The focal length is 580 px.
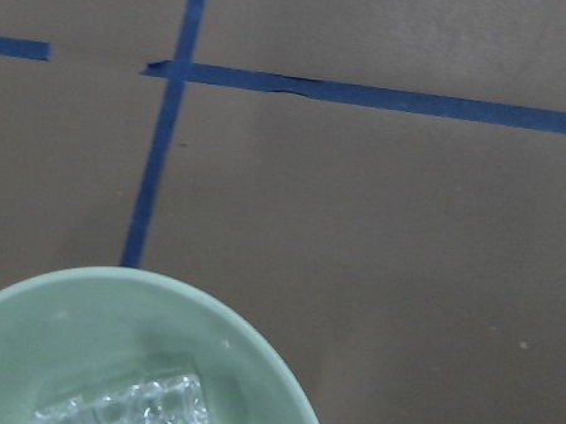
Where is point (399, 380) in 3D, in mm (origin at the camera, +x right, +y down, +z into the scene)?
(51, 74, 257)

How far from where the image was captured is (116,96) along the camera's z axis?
29.5cm

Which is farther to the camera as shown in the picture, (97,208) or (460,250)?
(97,208)

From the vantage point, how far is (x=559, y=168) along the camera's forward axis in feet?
0.86

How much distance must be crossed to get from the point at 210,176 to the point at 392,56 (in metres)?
0.10

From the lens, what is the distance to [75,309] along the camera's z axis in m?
0.20

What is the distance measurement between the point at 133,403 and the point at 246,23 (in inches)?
7.37

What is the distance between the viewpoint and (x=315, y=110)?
28.1cm

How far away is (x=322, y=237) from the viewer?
0.888 feet

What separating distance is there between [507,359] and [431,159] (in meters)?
0.09

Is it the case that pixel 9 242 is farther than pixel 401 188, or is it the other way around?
pixel 9 242

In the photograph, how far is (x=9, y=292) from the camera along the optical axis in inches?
7.36

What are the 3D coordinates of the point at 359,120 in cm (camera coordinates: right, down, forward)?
(3.6, -4.4, 27.7)

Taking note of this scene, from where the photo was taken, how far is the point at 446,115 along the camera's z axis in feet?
0.89

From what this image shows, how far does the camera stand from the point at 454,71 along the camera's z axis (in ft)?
0.90

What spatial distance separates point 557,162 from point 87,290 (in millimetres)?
206

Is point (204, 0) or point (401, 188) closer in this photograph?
point (401, 188)

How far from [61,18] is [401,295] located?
8.85 inches

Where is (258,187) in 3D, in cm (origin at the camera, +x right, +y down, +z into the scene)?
(-1.2, -1.2, 27.8)

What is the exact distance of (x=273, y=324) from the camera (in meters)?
0.27

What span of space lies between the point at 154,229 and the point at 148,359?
0.09m
